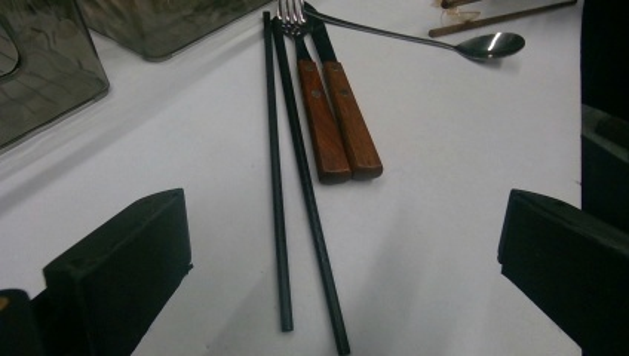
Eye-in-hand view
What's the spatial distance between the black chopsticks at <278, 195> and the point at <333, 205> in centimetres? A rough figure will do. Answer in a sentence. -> That's roughly 3 cm.
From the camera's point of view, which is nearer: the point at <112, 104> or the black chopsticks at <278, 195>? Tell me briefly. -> The black chopsticks at <278, 195>.
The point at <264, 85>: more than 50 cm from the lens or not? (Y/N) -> N
